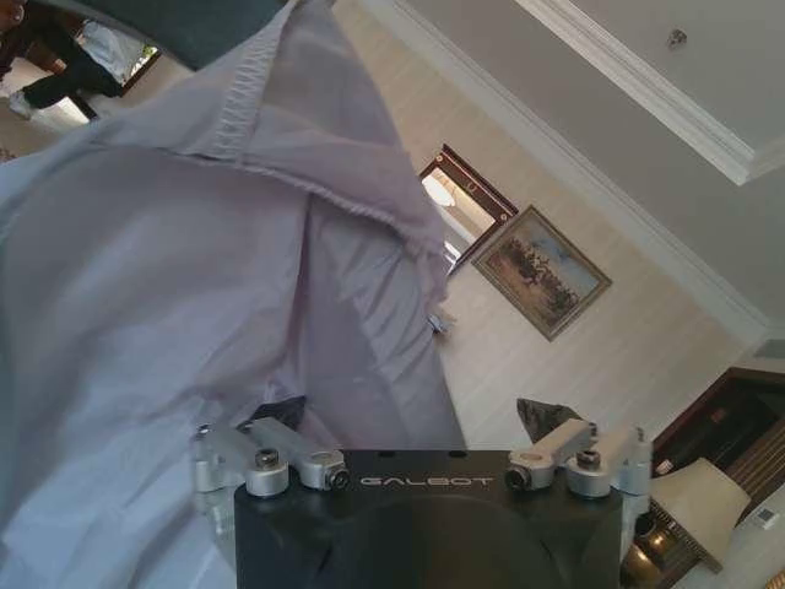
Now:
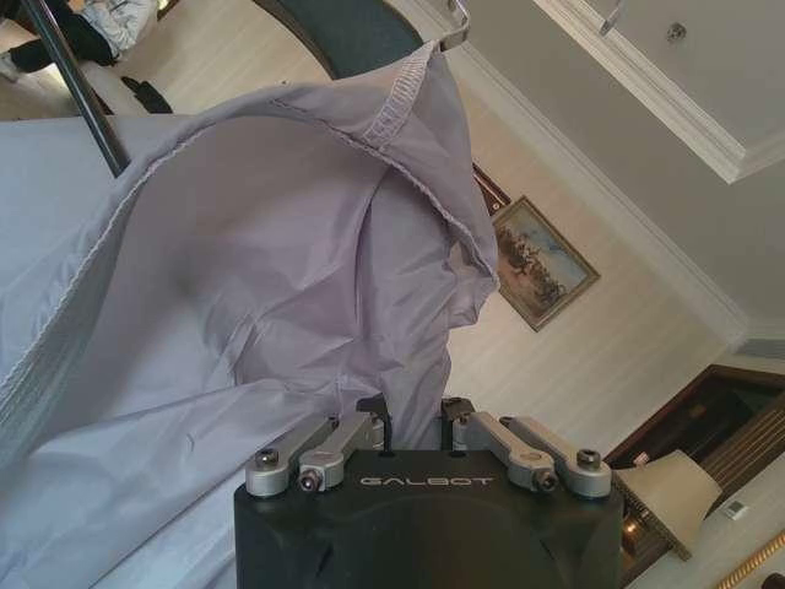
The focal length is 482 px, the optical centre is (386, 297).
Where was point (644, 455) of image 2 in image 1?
[667, 463]
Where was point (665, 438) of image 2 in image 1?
[687, 445]
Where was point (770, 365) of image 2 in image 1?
out of view
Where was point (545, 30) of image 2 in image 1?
[544, 41]
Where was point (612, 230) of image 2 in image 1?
[622, 235]
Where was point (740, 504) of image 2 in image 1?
[770, 513]
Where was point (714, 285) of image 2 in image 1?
[729, 286]
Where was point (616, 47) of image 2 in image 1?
[614, 53]
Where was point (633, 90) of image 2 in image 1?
[636, 96]
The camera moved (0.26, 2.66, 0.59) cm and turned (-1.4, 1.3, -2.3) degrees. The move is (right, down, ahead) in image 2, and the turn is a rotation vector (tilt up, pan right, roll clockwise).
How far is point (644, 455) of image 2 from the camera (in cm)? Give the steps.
In image 1: (667, 463)
Lens distortion: small
With the camera's turn undone = (667, 463) rotated by (1.4, -1.3, 2.3) degrees = (644, 459)
Parallax in y = 459 - 455 = 4 px, too small to triangulate
Estimated depth ≈ 325.4 cm
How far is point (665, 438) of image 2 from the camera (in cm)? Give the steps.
In image 1: (687, 445)
Lens distortion: small
With the camera's turn undone = (687, 445) rotated by (1.4, -1.3, 2.3) degrees = (664, 442)
Parallax in y = 442 - 438 = 4 px, too small to triangulate
Estimated depth ≈ 325.9 cm
